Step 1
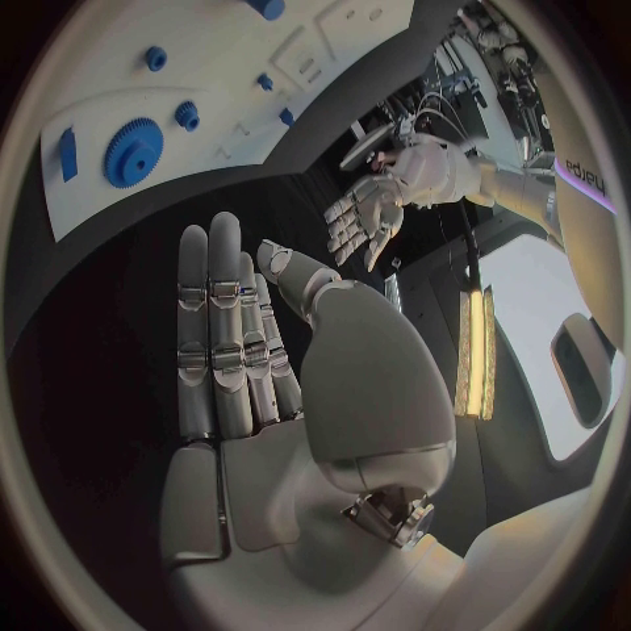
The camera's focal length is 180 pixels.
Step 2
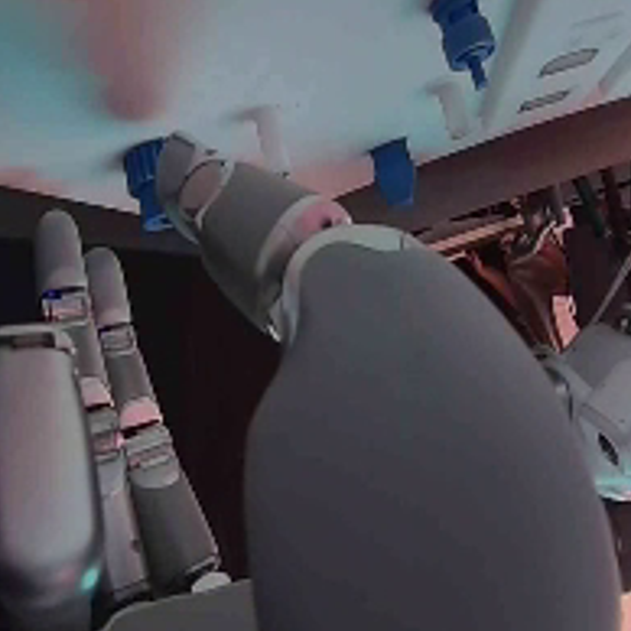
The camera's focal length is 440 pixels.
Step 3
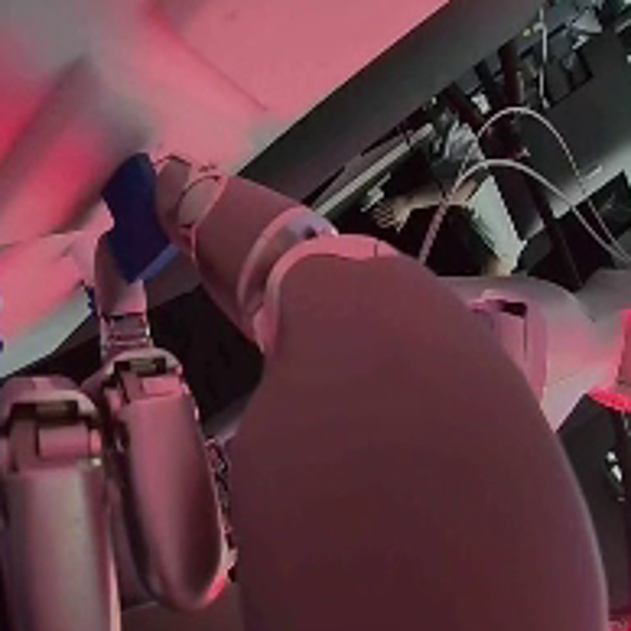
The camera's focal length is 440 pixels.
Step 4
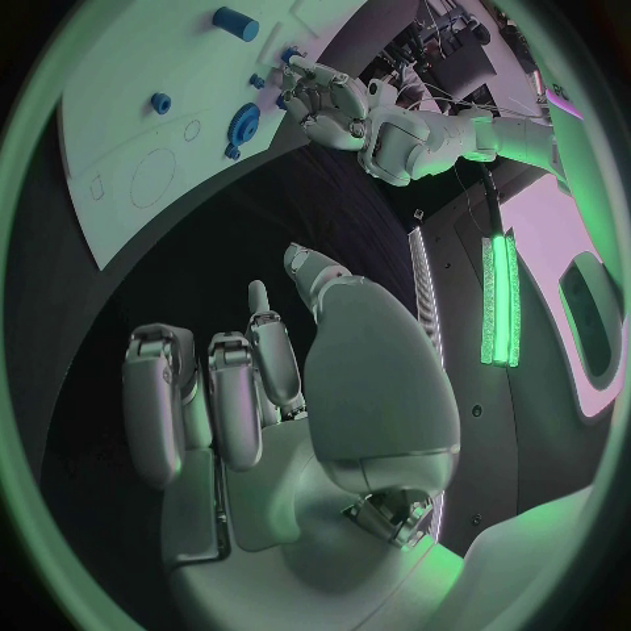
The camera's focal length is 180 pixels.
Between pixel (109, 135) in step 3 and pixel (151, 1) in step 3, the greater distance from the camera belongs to pixel (109, 135) in step 3.
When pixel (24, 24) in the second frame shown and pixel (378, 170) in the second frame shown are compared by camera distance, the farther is pixel (378, 170) in the second frame shown.
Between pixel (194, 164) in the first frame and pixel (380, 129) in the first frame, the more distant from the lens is pixel (380, 129) in the first frame.
